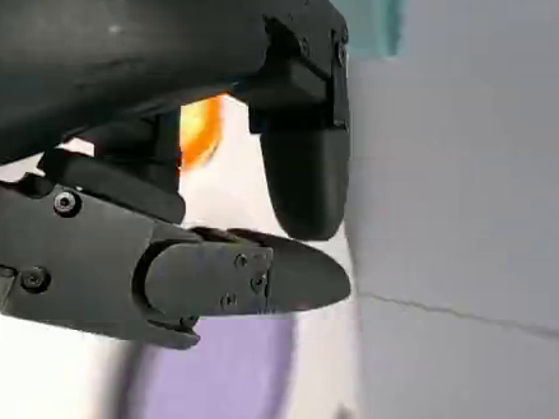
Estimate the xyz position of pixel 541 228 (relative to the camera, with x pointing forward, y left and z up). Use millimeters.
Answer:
(504, -263, -19)

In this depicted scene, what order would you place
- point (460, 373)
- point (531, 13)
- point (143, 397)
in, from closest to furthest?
point (143, 397) < point (531, 13) < point (460, 373)

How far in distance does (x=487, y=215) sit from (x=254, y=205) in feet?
0.899

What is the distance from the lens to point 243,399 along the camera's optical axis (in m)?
0.400

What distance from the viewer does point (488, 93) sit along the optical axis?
0.477 m

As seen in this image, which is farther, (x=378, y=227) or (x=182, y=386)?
(x=378, y=227)

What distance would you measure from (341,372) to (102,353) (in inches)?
16.62

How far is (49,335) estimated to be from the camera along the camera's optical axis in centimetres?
23.0

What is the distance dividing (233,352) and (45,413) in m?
0.166

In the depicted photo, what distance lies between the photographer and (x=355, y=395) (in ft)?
2.262

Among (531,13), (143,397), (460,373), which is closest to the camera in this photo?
(143,397)

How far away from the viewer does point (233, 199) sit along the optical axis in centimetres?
36.0

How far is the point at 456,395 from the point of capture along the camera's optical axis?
0.629 meters

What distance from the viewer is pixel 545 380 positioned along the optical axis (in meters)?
0.565

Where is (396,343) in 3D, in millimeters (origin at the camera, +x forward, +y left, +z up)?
(642, -148, -170)

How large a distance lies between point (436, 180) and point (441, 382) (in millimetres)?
270

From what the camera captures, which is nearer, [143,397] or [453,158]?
[143,397]

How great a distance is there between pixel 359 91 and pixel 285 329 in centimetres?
26.4

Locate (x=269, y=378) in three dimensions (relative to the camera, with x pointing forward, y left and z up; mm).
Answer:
(435, 9, -146)

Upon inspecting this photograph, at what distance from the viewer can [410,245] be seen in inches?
22.85

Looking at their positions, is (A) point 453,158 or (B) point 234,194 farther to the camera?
(A) point 453,158

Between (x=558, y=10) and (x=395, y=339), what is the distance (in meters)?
0.410

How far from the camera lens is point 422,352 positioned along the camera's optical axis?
628 mm
